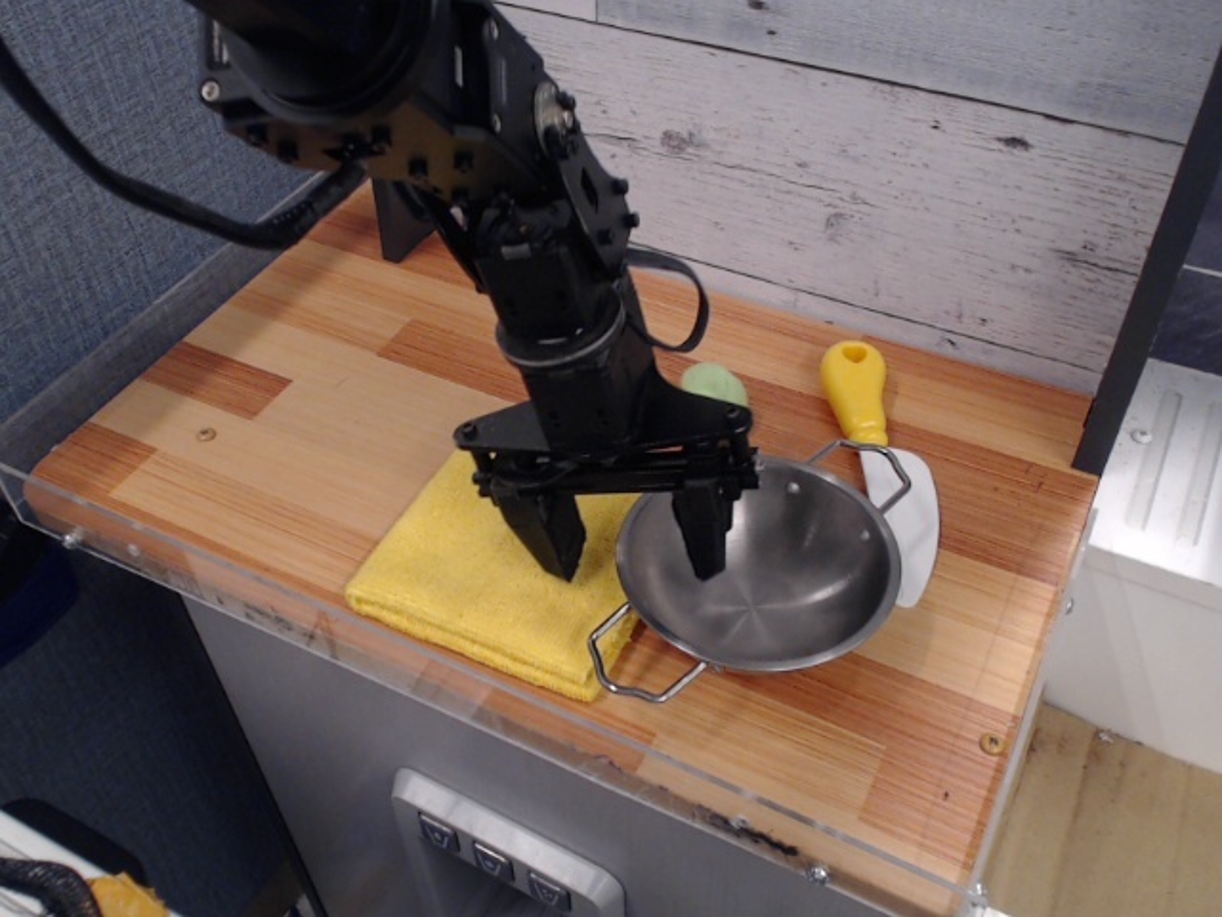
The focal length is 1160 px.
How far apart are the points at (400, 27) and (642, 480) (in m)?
0.20
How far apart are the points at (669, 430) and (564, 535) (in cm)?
7.0
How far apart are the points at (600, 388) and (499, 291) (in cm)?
4.4
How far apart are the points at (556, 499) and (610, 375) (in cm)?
7.5
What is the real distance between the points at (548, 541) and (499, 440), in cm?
4.3
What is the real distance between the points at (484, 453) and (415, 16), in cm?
19.7
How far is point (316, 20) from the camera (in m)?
0.21
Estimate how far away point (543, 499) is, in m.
0.40
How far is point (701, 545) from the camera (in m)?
0.40
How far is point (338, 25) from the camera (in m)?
0.21
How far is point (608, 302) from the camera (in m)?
0.35
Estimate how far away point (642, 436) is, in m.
0.37
